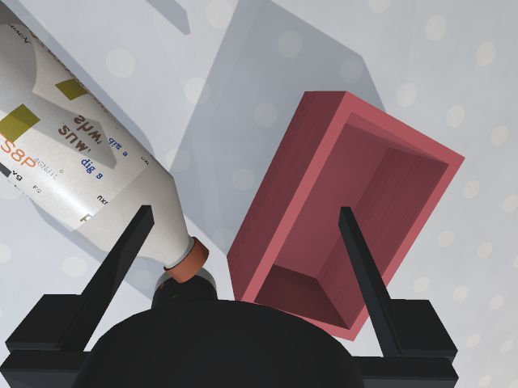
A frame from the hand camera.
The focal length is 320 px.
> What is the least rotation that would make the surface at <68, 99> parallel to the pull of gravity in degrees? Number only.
35
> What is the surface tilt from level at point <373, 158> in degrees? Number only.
0
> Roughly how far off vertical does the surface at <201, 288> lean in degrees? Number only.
0
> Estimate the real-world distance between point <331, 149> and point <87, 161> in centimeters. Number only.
12.9
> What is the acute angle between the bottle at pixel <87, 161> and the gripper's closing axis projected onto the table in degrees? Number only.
52
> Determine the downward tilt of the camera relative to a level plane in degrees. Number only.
69
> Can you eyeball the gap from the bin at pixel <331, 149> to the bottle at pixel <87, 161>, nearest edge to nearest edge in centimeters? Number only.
2.3
